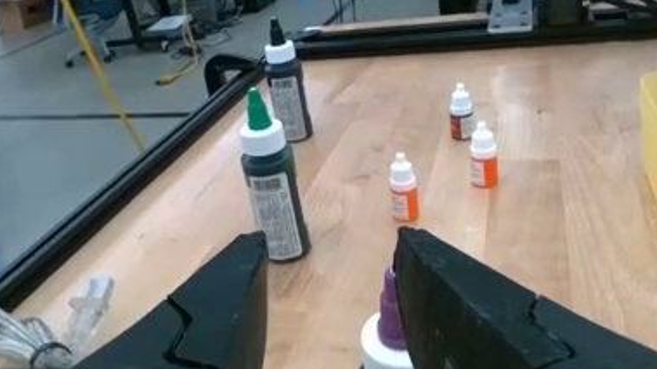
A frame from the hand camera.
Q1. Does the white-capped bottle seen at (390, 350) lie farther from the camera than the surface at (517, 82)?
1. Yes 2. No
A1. 2.

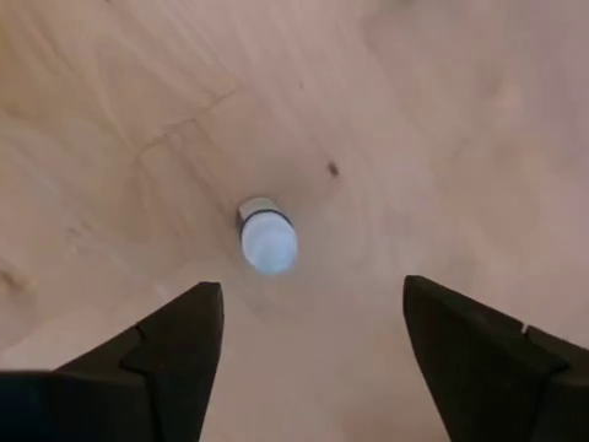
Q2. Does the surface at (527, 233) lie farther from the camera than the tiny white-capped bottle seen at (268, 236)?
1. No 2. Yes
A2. 2.

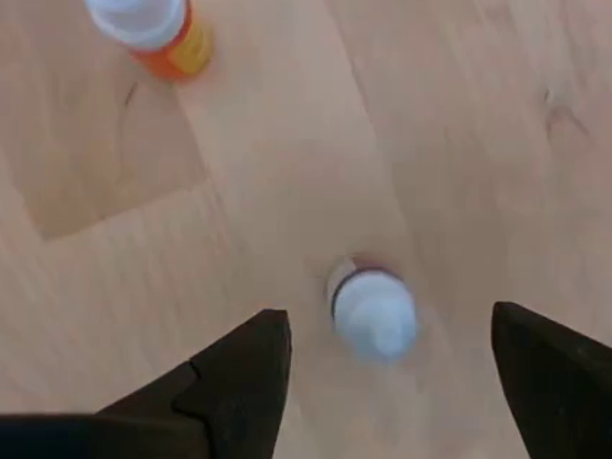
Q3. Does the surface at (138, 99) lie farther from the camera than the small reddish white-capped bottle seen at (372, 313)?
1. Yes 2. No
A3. 1.

